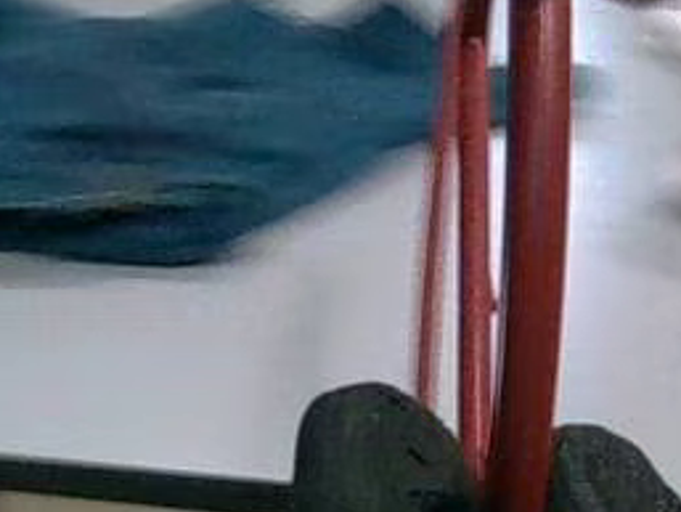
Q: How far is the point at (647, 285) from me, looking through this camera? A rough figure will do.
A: 16 in
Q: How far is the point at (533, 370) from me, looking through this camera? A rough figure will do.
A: 3 in
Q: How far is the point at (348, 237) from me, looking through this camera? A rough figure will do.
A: 18 in
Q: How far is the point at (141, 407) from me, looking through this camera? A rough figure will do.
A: 14 in
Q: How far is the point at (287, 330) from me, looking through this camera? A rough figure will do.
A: 15 in
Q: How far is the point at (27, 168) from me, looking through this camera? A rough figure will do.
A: 18 in
